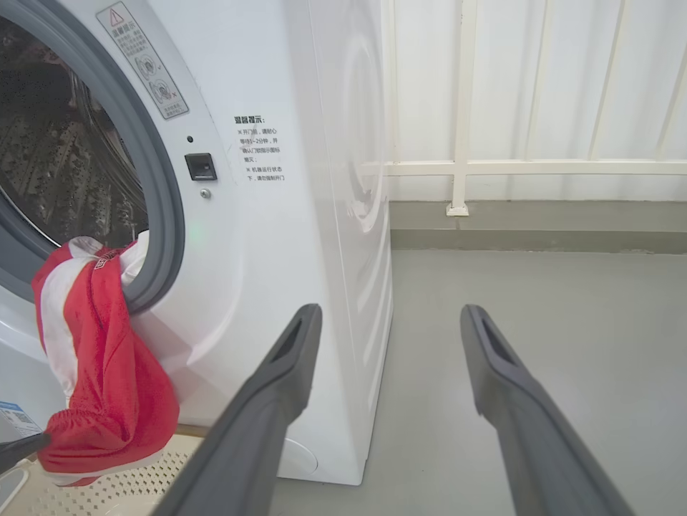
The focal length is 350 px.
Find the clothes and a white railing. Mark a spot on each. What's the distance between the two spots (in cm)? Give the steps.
Clothes: at (109, 387), depth ≈ 32.4 cm
White railing: at (603, 168), depth ≈ 103.2 cm
Offset in the image plane ≈ 102.3 cm
Depth offset = 103.2 − 32.4 = 70.8 cm
Straight-line distance = √(offset in the image plane² + depth offset²) = √(102.3² + 70.8²) = 124.4 cm
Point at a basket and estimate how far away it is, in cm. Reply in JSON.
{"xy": [129, 487], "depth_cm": 47.7}
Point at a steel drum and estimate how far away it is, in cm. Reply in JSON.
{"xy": [52, 144], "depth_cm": 55.8}
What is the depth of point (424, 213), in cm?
115.8
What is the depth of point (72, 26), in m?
0.24
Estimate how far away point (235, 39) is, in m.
0.22
